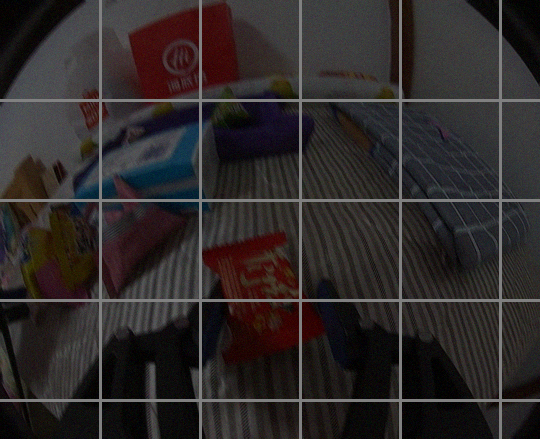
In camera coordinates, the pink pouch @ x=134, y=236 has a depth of 12.3 centimeters.
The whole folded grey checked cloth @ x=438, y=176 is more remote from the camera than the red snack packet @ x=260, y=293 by 5.0 centimeters.
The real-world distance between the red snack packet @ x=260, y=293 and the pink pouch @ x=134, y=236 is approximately 9.8 centimeters.
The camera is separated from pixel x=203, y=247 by 15.3 centimeters.
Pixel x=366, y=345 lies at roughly 6.2 centimeters from the camera.
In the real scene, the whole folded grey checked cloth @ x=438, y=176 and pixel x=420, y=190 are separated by 3.1 centimeters, point to point.
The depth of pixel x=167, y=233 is 15.5 centimeters.
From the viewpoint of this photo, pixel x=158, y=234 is 14.3 centimeters away.
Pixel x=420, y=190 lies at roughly 15.3 centimeters from the camera.
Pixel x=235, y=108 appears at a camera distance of 27.4 centimeters.
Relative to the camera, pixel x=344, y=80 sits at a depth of 34.4 centimeters.
